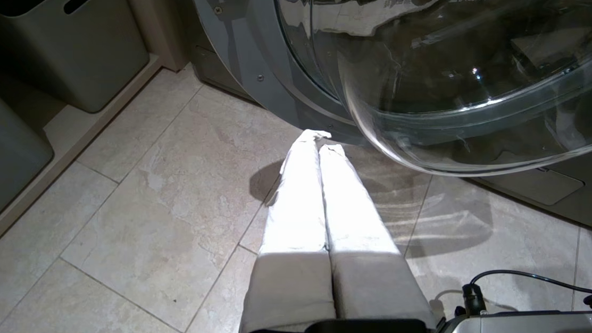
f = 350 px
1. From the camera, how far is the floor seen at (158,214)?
In camera coordinates, the floor seen at (158,214) has a depth of 832 millimetres.
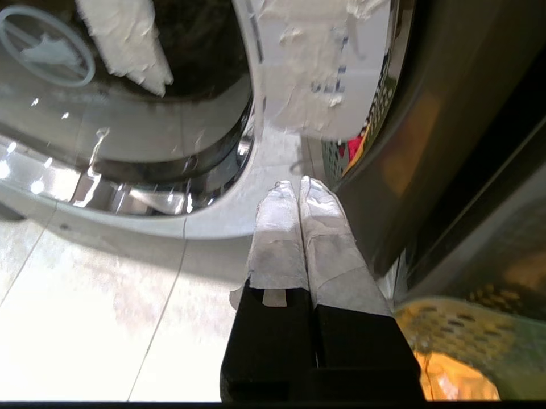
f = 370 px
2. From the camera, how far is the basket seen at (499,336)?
In camera coordinates, the basket seen at (499,336) has a depth of 428 millimetres.
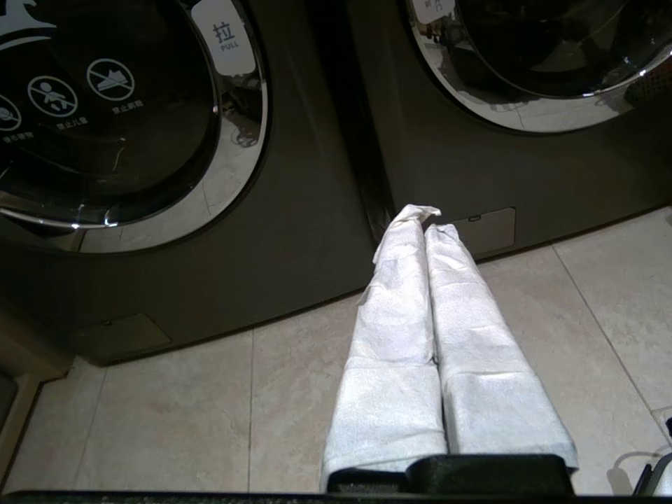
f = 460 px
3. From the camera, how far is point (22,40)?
In camera coordinates, point (22,40) has a depth of 598 millimetres.
